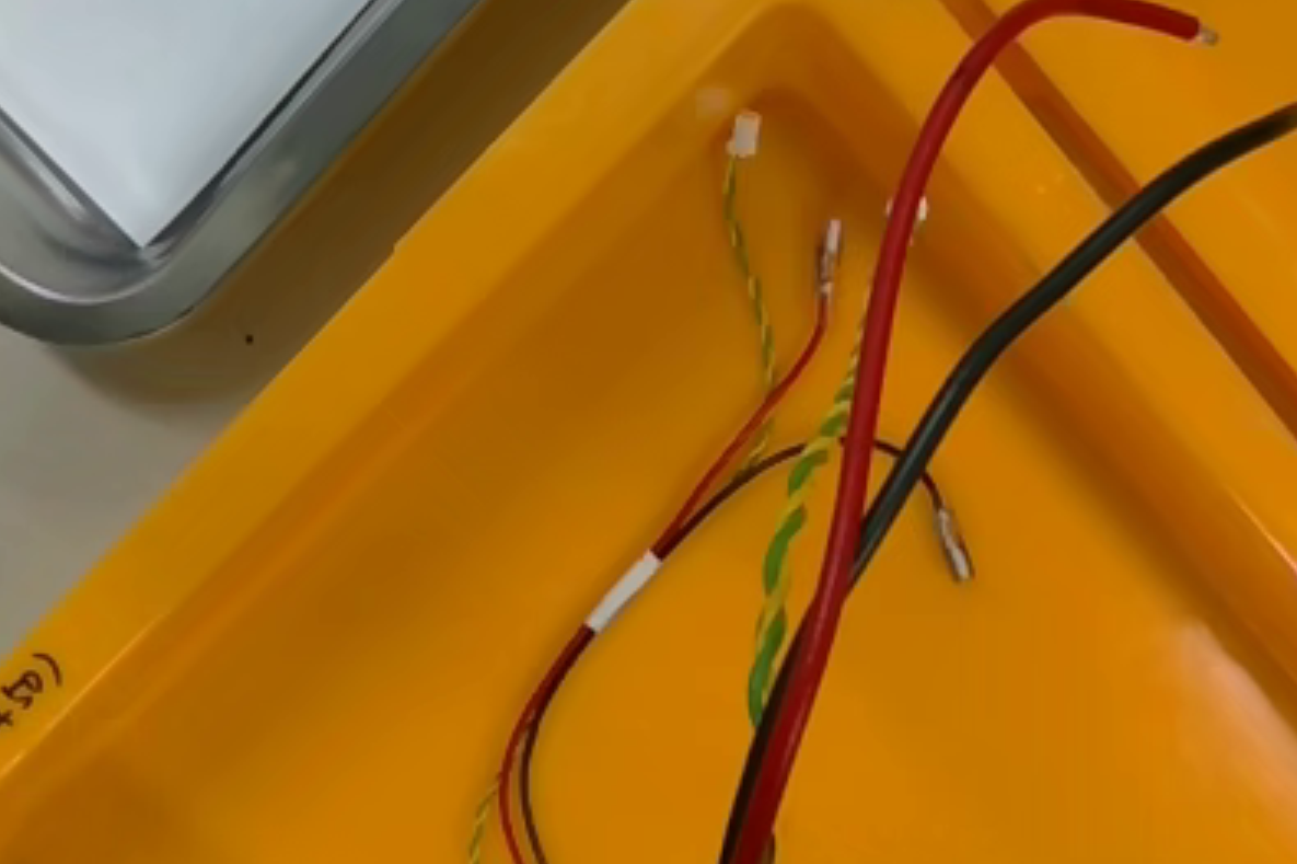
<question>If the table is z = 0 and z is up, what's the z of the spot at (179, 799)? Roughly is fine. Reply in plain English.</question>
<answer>It's 0 mm up.</answer>
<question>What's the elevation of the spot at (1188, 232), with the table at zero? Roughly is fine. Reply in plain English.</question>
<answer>Its height is 72 mm.</answer>
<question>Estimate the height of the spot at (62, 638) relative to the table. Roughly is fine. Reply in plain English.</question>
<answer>It's 64 mm up.</answer>
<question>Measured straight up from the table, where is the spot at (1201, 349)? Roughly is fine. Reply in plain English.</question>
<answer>Its height is 71 mm.</answer>
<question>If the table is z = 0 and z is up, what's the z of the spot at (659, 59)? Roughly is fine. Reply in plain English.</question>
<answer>Its height is 68 mm.</answer>
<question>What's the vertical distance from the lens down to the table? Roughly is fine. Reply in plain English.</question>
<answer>It's 296 mm up.</answer>
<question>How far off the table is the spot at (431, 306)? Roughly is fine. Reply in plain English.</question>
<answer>Its height is 66 mm.</answer>
